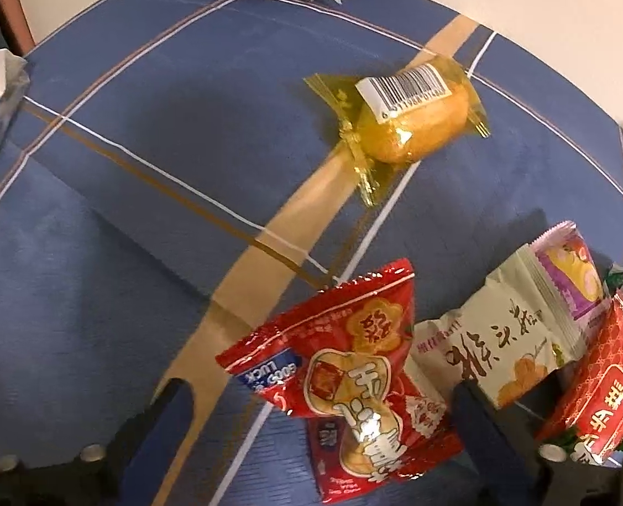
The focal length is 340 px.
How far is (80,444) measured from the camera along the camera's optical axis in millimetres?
112

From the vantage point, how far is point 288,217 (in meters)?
0.165

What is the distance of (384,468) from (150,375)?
0.339 feet

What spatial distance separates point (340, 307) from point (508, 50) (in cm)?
35.6

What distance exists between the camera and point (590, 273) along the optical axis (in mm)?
134

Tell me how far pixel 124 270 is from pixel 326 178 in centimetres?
11.3

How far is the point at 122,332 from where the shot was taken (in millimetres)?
136

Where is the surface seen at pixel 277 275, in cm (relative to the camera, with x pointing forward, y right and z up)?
(15.2, -1.5, -1.0)

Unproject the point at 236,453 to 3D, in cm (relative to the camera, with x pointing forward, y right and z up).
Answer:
(12.0, -3.2, -8.2)

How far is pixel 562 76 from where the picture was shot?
280 millimetres

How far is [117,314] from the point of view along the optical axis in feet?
0.457

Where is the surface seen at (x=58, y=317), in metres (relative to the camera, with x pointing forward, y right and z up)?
(0.135, -0.128, -0.028)

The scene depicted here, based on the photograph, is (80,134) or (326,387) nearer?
(326,387)

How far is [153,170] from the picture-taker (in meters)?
0.172

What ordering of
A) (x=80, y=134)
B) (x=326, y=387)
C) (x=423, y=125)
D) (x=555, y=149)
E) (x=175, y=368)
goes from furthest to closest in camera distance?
(x=555, y=149)
(x=80, y=134)
(x=423, y=125)
(x=175, y=368)
(x=326, y=387)

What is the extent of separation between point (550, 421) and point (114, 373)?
0.673 feet

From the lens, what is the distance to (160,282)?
0.483ft

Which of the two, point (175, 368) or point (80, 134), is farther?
point (80, 134)

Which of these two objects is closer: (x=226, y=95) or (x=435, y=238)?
(x=435, y=238)

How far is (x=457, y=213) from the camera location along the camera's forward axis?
0.579 feet

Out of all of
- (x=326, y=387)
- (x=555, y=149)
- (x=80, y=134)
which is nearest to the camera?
(x=326, y=387)

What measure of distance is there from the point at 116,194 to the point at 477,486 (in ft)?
0.785

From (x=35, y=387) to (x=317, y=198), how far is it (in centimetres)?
17.7
